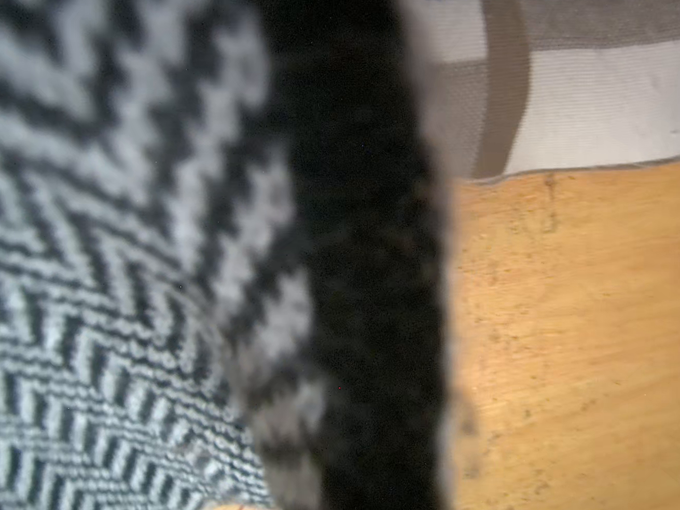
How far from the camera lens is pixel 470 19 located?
157 millimetres

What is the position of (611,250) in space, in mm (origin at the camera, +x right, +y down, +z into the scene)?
(183, -3, 229)

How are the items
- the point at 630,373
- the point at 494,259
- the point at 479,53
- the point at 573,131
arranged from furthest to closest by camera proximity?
the point at 630,373 > the point at 494,259 > the point at 573,131 > the point at 479,53

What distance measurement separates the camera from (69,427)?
2.96 inches

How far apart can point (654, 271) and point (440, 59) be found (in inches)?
8.44

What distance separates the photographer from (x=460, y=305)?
0.701 ft

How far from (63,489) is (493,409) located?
230mm

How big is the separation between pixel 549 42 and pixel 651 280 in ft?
0.582

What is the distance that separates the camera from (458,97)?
0.539 feet

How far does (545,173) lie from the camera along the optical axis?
21.1 centimetres

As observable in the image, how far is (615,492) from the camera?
26.5 cm

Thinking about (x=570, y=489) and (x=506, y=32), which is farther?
(x=570, y=489)

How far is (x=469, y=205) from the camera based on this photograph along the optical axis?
0.205 m

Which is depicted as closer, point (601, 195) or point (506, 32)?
point (506, 32)

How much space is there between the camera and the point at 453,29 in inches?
6.14

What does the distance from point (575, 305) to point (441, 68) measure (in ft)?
0.569

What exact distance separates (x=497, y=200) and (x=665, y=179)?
0.126 m

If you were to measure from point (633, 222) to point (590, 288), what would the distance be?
0.049 metres

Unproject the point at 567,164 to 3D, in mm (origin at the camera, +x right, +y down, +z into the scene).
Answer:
(129, -47, 194)

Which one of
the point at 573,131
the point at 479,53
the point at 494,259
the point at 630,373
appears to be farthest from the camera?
the point at 630,373

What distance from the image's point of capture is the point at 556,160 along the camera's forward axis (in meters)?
0.191

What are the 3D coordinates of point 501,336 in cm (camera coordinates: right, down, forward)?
(10.6, 5.0, 22.3)
